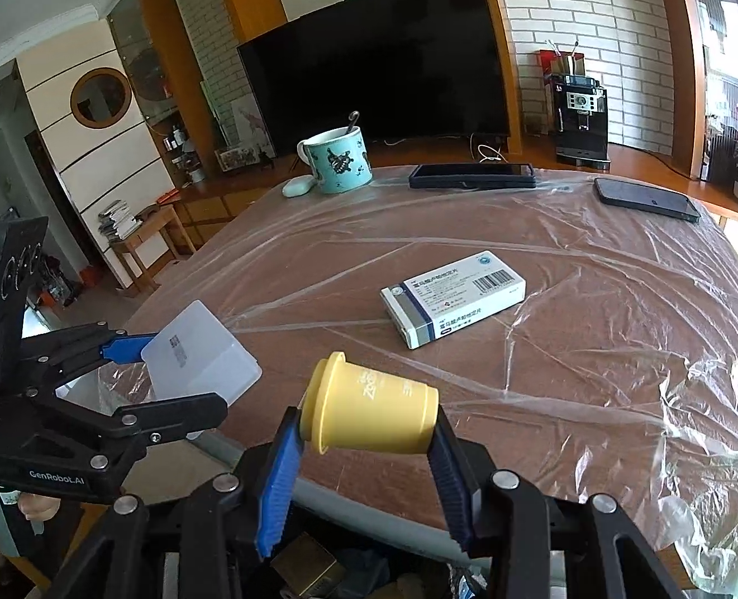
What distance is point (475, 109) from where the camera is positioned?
3.984ft

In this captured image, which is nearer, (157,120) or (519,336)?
(519,336)

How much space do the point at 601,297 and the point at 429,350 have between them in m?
0.141

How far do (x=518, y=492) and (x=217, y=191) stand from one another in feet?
7.445

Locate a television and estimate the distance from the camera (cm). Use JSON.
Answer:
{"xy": [376, 70], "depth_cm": 124.6}

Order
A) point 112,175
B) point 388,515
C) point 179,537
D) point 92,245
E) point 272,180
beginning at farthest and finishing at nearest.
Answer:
point 92,245 > point 112,175 > point 272,180 > point 388,515 > point 179,537

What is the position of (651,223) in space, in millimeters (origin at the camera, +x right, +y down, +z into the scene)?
(306, -94, 275)

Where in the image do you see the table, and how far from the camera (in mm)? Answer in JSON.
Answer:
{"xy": [604, 350], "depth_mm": 183}

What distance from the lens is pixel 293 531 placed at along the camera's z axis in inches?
11.82

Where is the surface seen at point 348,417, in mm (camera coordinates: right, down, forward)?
(-6, 37, 103)

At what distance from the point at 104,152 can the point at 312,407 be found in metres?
2.924

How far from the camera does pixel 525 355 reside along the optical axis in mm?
197

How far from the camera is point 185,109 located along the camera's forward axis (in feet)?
6.431

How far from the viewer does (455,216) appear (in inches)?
13.64

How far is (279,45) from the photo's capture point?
1268 millimetres

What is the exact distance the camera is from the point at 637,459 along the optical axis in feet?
0.408

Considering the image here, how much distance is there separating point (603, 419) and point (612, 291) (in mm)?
117

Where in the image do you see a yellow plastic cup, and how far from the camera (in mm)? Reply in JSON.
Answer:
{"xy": [371, 407], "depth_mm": 103}

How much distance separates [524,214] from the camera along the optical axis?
1.064ft

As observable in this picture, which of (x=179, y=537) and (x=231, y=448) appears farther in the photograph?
(x=231, y=448)
